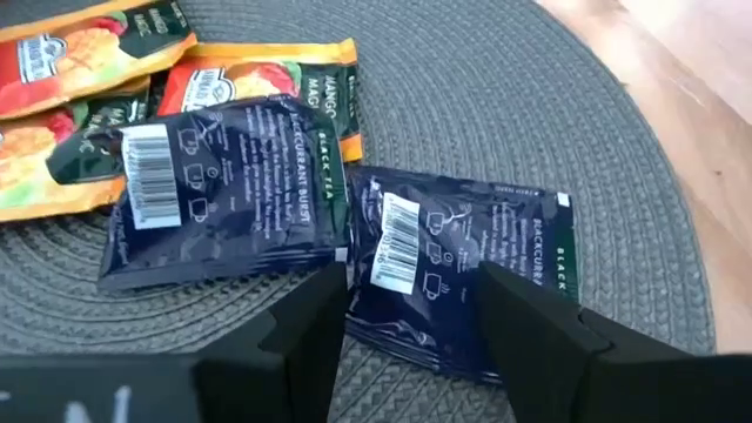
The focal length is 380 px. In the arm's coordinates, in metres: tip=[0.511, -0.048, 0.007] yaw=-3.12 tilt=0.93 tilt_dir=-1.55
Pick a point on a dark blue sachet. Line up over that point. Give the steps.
Dark blue sachet: pixel (457, 264)
Spot straight below the gripper: (414, 281)
Error right in the picture ≈ 0.012 m
Error up in the picture ≈ 0.004 m
Picture right, in the arm's axes = (cos(yaw), sin(yaw)) = (cos(-3.12), sin(-3.12)) = (-1.000, -0.022)
Picture up, in the arm's axes = (-sin(yaw), cos(yaw)) = (0.022, -1.000)
Move = error right × picture right + error up × picture up = 0.012 × (-1.000, -0.022) + 0.004 × (0.022, -1.000) = (-0.012, -0.004) m
Goal = tip + move = (0.511, -0.048) + (-0.012, -0.004) = (0.499, -0.052) m
Length of the move = √((-0.012)² + (-0.004)²) = 0.013 m
Lined up before moving (within 0.02 m)? 0.013 < 0.02, so yes
